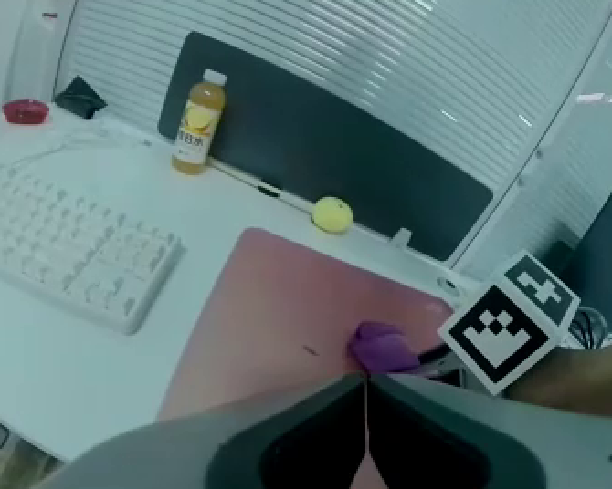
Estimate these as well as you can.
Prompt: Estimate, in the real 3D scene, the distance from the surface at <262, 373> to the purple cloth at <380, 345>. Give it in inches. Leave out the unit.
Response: 5.1

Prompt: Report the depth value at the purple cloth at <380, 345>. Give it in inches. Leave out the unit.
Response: 11.3

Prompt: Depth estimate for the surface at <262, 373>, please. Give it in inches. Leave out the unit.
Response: 10.1

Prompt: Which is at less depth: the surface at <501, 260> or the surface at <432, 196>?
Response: surface at <432, 196>

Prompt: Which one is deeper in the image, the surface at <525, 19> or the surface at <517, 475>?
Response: surface at <525, 19>

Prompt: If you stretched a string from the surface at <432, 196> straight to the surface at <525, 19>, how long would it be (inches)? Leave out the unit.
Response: 19.9

